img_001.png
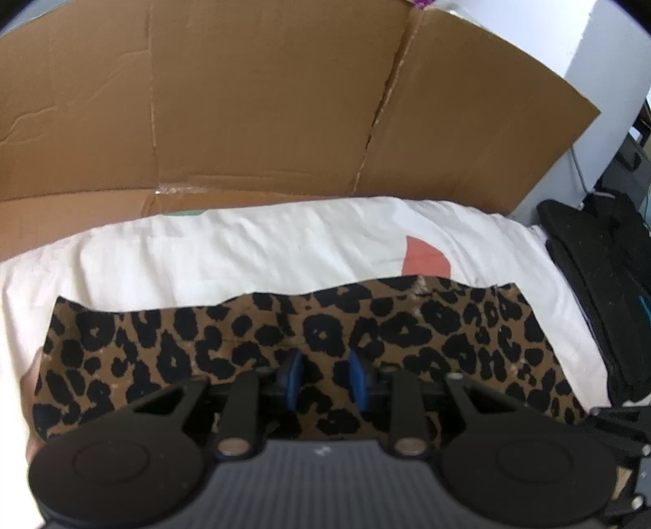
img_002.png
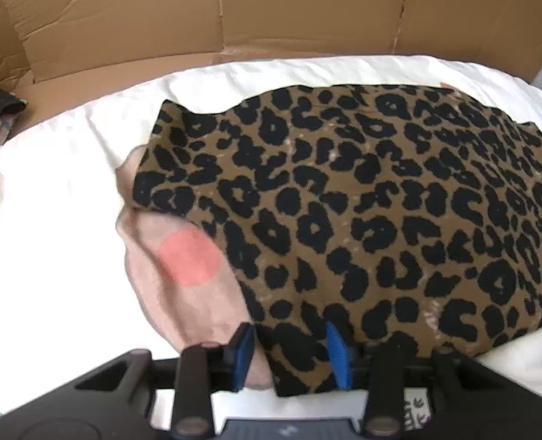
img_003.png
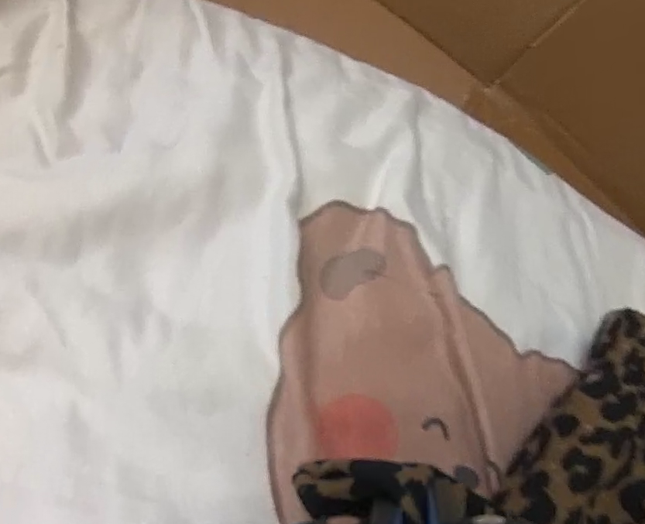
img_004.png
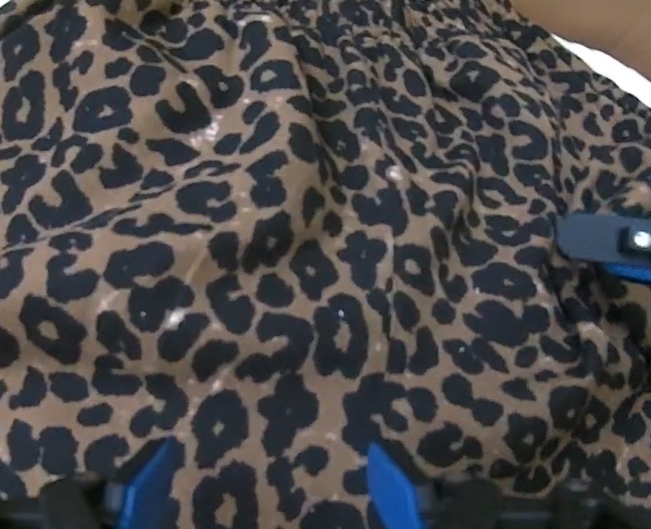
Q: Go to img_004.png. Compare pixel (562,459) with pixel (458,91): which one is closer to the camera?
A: pixel (562,459)
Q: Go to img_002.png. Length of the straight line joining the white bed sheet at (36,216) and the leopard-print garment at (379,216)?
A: about 24.2 cm
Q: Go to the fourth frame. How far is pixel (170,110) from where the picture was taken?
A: about 21.6 cm
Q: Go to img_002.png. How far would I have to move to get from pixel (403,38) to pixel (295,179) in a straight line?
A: about 28.1 cm
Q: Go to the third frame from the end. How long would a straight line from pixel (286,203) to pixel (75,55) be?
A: about 40.4 cm
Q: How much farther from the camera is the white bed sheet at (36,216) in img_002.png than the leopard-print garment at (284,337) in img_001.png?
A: 5.2 cm
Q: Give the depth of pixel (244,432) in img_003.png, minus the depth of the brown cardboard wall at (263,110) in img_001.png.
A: -3.1 cm
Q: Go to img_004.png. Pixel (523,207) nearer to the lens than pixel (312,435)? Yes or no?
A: no
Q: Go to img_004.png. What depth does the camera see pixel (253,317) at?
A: about 18.7 cm
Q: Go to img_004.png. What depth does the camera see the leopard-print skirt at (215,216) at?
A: about 18.8 cm
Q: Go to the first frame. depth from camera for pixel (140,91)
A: about 19.0 cm
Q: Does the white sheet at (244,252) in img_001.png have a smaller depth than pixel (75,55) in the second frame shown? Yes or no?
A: yes
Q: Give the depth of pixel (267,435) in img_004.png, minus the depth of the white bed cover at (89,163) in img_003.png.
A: -3.3 cm
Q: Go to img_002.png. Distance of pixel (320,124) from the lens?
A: about 20.6 cm
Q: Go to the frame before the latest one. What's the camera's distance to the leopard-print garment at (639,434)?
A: about 23.8 cm
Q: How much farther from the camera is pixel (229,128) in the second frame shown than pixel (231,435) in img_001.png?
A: 16.9 cm
